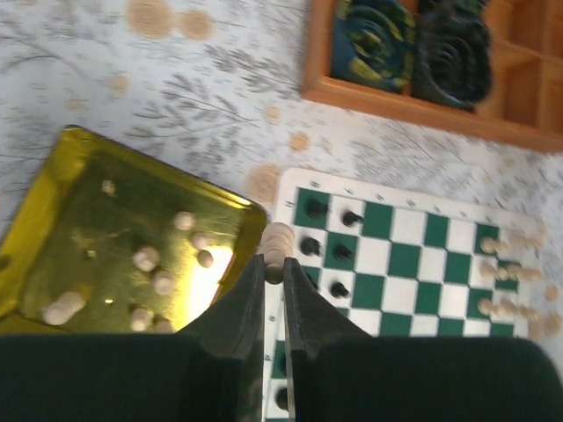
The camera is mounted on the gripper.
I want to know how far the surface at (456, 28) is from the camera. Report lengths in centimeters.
36.1 cm

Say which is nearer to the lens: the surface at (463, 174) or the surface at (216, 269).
the surface at (216, 269)

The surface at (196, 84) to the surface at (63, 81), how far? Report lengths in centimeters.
10.8 cm

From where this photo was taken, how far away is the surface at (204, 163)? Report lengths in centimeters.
34.4 cm

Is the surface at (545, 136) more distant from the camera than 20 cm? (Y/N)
Y

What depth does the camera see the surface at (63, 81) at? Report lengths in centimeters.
31.2 cm

